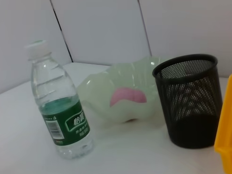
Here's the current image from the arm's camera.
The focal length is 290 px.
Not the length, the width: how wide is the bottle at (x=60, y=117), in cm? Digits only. 5.7
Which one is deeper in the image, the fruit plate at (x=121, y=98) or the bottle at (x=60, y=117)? fruit plate
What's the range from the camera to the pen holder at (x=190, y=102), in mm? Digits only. 351
